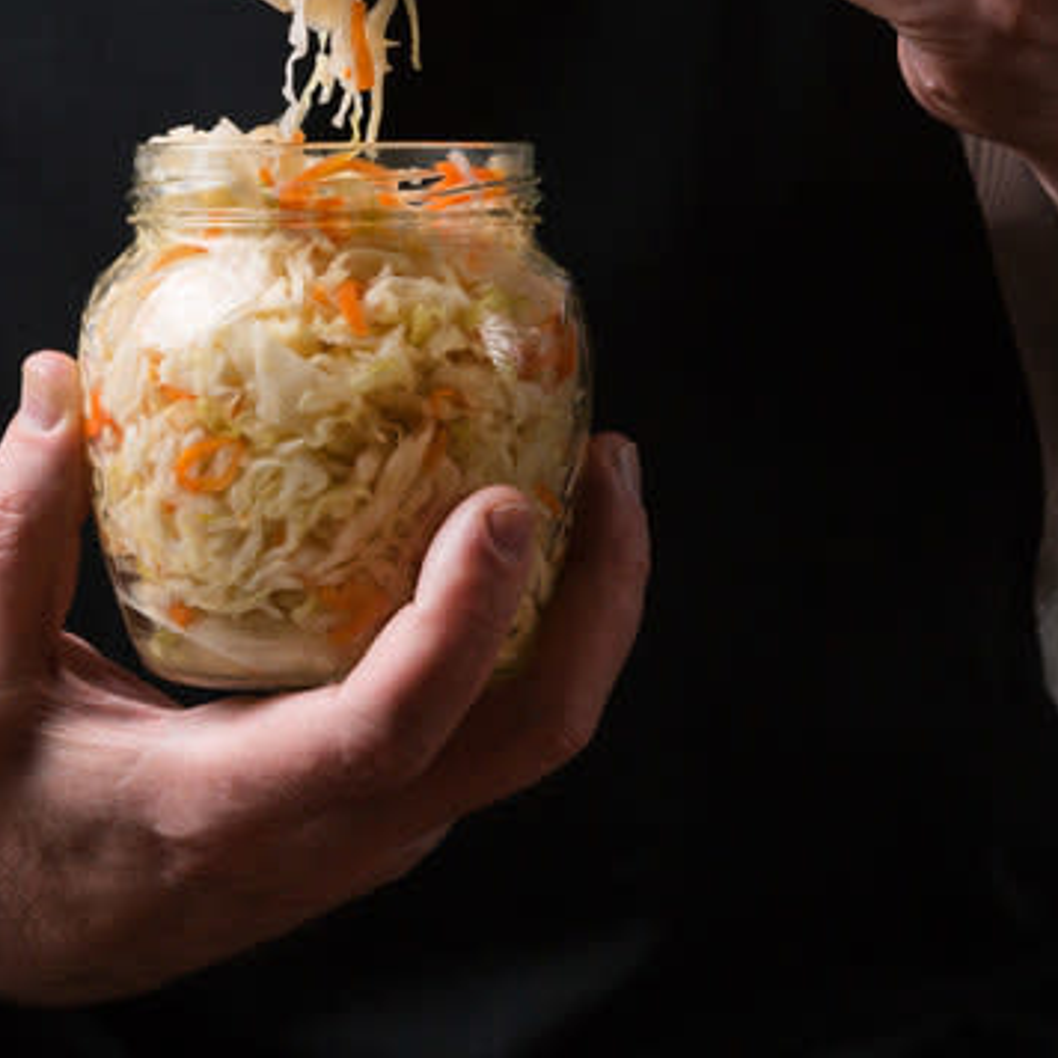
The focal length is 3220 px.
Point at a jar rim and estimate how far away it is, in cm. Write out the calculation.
Position in the image: (346, 147)
Edges: (141, 144), (536, 153)
Span in pixels = √((536 − 141)² + (153 − 144)²) = 395 px
Real span ≈ 7.8 cm
Distance = focal length × real span / span in pixels = 3220 × 7.8 / 395 = 63.6 cm
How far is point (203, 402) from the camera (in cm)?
59.1
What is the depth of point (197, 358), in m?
0.592
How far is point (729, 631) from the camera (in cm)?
74.5
